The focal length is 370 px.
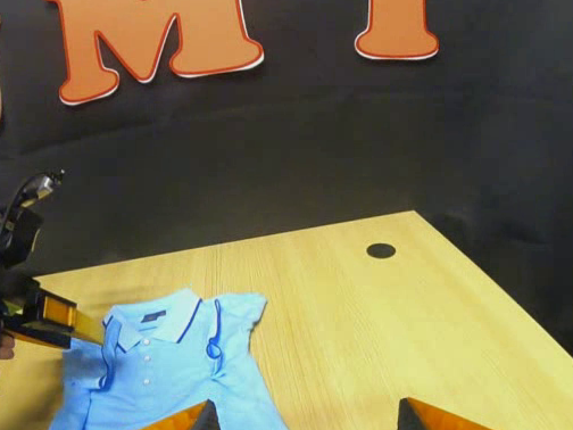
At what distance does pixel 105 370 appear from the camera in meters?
0.371

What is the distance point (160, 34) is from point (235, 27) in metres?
0.116

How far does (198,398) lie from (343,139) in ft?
1.665

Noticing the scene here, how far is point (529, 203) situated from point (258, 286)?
1.898 feet

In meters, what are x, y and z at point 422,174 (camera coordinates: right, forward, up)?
(0.264, 0.676, 0.094)

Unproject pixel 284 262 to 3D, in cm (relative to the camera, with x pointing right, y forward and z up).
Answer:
(-0.3, 61.8, -9.1)

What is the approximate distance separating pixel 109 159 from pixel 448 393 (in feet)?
2.077

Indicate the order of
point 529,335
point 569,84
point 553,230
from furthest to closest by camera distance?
point 553,230, point 569,84, point 529,335

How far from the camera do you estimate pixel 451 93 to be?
584 mm

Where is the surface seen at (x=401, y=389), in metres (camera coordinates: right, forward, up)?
(0.121, 0.328, -0.205)

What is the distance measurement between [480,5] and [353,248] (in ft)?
1.889

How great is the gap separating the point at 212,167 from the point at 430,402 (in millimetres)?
518

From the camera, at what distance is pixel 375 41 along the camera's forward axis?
0.526 m

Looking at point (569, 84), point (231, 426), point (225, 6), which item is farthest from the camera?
point (569, 84)

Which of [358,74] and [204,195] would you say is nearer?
[358,74]

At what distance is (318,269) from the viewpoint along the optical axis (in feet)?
1.914

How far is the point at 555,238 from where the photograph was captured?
649mm

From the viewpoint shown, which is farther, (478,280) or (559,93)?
(559,93)

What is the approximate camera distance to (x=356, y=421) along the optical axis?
0.976 ft

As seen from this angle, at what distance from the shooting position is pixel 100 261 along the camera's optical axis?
2.242 ft

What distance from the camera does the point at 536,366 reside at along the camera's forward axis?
0.310 m

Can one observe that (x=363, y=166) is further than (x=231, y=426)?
Yes

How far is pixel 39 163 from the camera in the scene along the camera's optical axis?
553 millimetres
